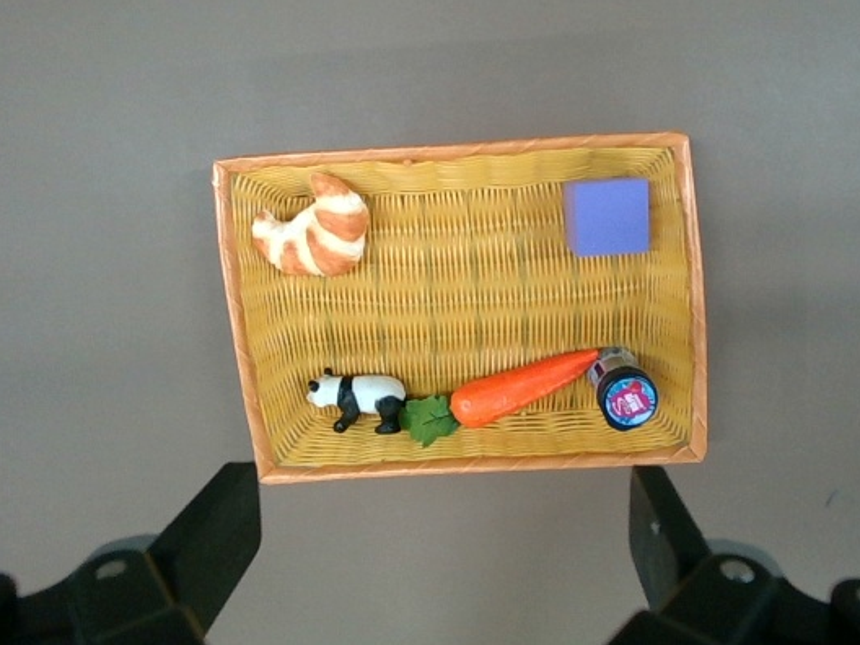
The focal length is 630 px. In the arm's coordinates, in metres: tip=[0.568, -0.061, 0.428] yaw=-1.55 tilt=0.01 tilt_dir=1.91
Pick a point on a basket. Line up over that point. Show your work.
Basket: at (469, 289)
Going straight down, the gripper lands at: (478, 289)
Offset right in the image: about -0.008 m
Offset up in the image: about -0.001 m
Image right, in the arm's axes = (cos(yaw), sin(yaw)) = (cos(-1.55), sin(-1.55)) = (0.021, -1.000)
Image up, in the arm's axes = (-sin(yaw), cos(yaw)) = (1.000, 0.021)
Move = offset right * image right + offset up * image up = -0.008 * (0.021, -1.000) + (-0.001) * (1.000, 0.021) = (-0.001, 0.008) m
New position = tip + move = (0.568, -0.061) + (-0.001, 0.008) = (0.567, -0.053) m
Distance to move = sqrt((-0.001)^2 + 0.008^2) = 0.008 m
Already lined up (within 0.02 m)? 0.008 < 0.02, so yes
